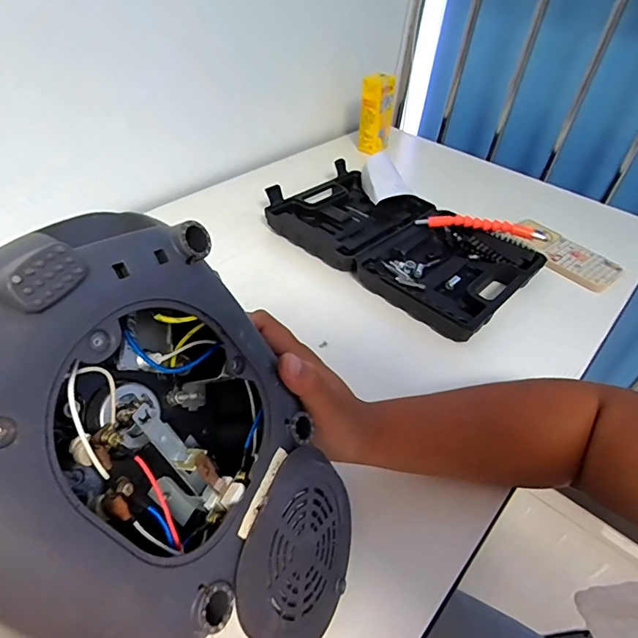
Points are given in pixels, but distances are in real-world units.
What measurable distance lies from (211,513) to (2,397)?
122mm

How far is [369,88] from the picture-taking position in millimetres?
835

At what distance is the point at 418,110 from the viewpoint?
1182 millimetres

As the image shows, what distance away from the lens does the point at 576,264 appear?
63.8 cm

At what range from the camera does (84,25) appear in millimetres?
1052

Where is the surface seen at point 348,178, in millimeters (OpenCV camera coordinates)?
(50, -236, 758)

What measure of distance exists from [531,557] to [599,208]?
923mm

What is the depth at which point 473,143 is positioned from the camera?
3.809ft

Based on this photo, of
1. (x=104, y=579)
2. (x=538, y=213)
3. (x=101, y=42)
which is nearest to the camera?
(x=104, y=579)

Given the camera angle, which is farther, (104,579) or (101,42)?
(101,42)

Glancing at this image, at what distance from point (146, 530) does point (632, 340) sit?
3.683ft

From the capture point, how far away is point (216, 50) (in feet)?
3.61

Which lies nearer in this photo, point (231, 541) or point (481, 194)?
point (231, 541)

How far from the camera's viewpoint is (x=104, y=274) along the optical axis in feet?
0.61

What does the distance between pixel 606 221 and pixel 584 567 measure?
2.974 feet

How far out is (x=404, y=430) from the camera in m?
0.34

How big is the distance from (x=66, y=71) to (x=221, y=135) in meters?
0.39

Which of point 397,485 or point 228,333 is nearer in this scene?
point 228,333

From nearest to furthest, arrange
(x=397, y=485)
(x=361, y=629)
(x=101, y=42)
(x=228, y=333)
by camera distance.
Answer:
(x=228, y=333), (x=361, y=629), (x=397, y=485), (x=101, y=42)

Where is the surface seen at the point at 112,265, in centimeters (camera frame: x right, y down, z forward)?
(-8.7, -2.3, 19.0)

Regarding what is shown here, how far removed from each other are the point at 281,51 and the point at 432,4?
0.36m

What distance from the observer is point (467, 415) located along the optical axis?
34.9 cm

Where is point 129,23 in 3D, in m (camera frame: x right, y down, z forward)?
(-0.448, -0.699, 1.065)
